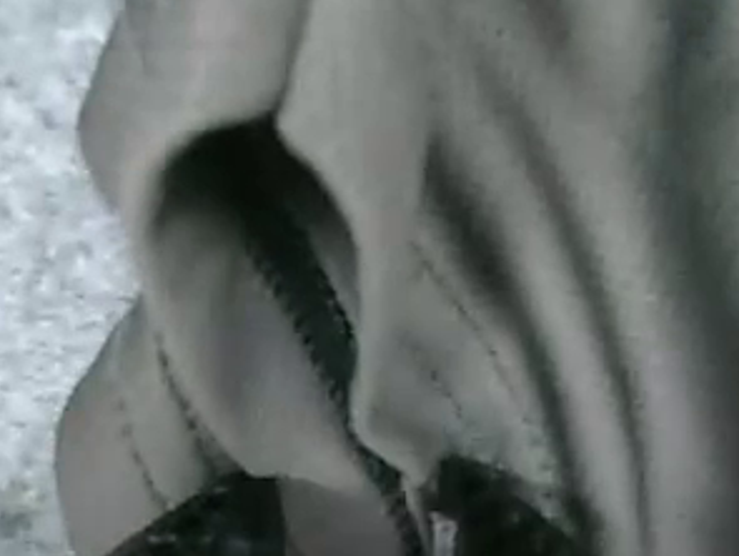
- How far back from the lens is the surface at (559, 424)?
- 12.1cm
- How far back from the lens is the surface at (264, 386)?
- 11.6cm
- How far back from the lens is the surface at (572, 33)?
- 10.6cm
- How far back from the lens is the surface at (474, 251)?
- 11.4cm
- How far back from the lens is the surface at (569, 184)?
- 11.2cm
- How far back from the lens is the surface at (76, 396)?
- 11.8cm
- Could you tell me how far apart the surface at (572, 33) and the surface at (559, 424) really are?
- 4.1cm
